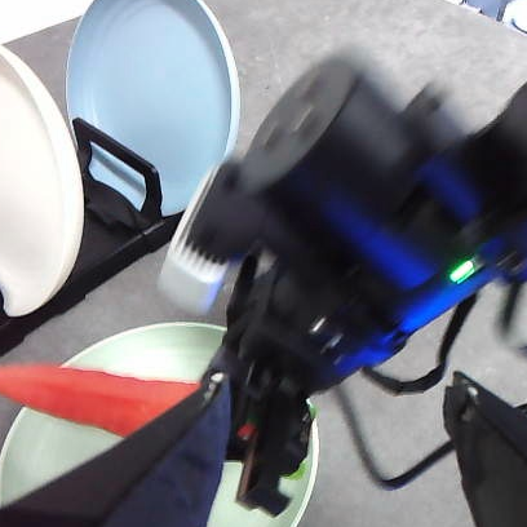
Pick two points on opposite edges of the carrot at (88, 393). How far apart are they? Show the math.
Actual size ~ 2.6 cm
Edge pixels: (85, 423), (91, 371)
Apparent size = sqrt((91 - 85)**2 + (423 - 371)**2) = 52 px
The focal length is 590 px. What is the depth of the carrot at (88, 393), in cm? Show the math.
Depth = focal length * actual size / apparent size = 590 * 2.6 / 52 = 29.5 cm
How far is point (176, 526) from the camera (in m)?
0.098
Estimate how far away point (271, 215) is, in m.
0.206
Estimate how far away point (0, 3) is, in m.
0.687
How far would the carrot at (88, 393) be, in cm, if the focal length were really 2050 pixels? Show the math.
Depth = focal length * actual size / apparent size = 2050 * 2.6 / 52 = 102.5 cm
